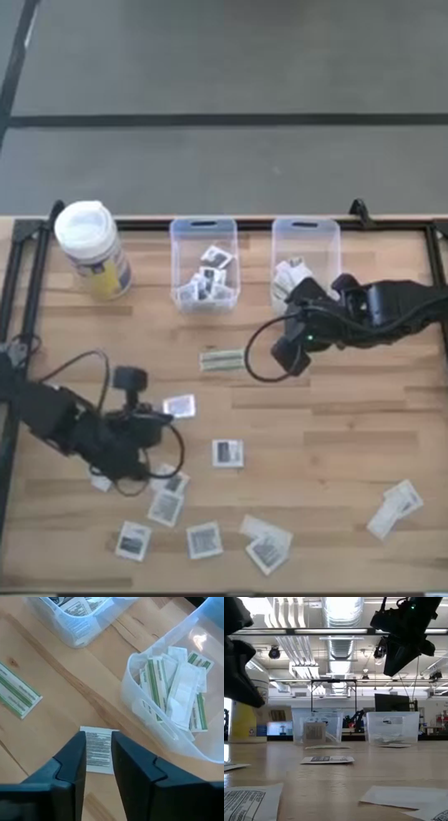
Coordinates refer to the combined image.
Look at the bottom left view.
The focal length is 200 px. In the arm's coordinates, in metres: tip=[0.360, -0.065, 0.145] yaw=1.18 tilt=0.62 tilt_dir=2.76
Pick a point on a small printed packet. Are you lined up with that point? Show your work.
Small printed packet: at (98, 749)
Spot straight below the gripper: (92, 753)
Offset right in the image ≈ 0.008 m
Offset up in the image ≈ 0.005 m
Image right, in the arm's axes = (cos(yaw), sin(yaw)) = (cos(1.18), sin(1.18)) = (0.381, 0.925)
Image up, in the arm's axes = (-sin(yaw), cos(yaw)) = (-0.925, 0.381)
Move = offset right × image right + offset up × image up = 0.008 × (0.381, 0.925) + 0.005 × (-0.925, 0.381) = (-0.002, 0.009) m
Target = tip + move = (0.360, -0.065) + (-0.002, 0.009) = (0.358, -0.056) m
Length of the move = √((-0.002)² + 0.009²) = 0.009 m
Lined up (within 0.02 m)? 0.009 < 0.02, so yes
